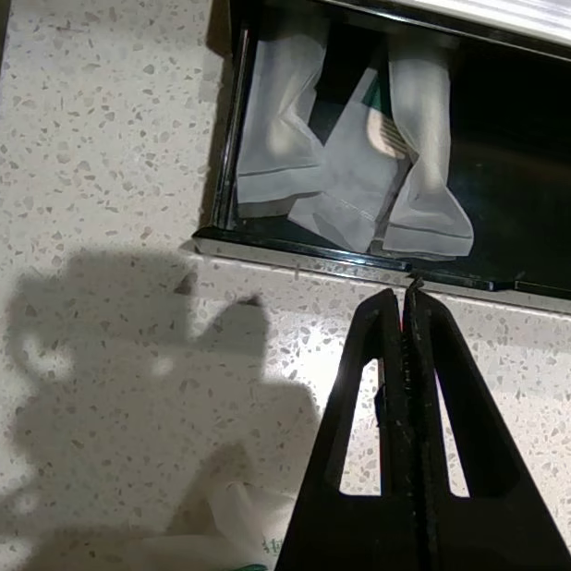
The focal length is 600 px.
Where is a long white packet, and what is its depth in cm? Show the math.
Location: (339, 213)
Endpoints: (327, 141), (396, 176)
Size in pixels = √((396 − 327)² + (176 − 141)²) = 77 px
Physical size ≈ 3.6 cm
Depth = focal length × physical size ÷ size in pixels = 600 × 3.6 ÷ 77 = 28.1 cm
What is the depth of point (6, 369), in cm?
26.6
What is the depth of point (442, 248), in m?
0.277
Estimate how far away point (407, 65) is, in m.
0.270
